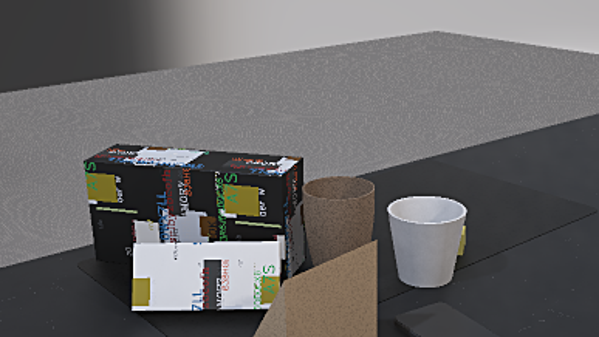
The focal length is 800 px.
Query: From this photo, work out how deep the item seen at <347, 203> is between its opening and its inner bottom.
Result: 106 millimetres.
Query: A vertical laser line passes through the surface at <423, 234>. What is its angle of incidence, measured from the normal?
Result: 81 deg.
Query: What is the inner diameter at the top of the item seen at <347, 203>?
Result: 80 millimetres.
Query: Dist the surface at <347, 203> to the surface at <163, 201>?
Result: 228 millimetres.
